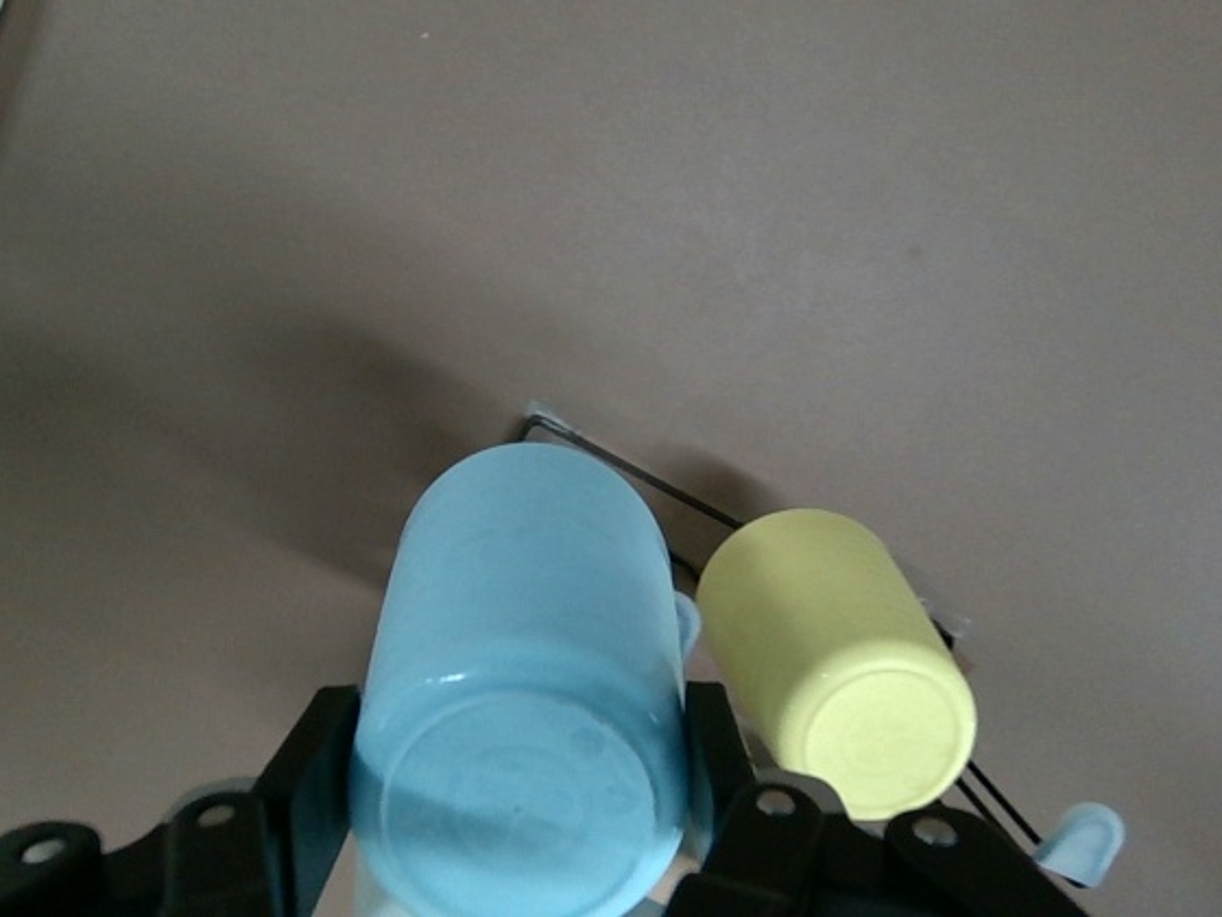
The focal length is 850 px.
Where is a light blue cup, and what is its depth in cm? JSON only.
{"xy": [529, 708], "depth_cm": 12.8}
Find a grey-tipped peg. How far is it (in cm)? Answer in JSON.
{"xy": [1083, 830], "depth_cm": 42.9}
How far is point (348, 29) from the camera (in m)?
0.34
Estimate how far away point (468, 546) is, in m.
0.16
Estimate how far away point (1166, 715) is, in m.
0.43
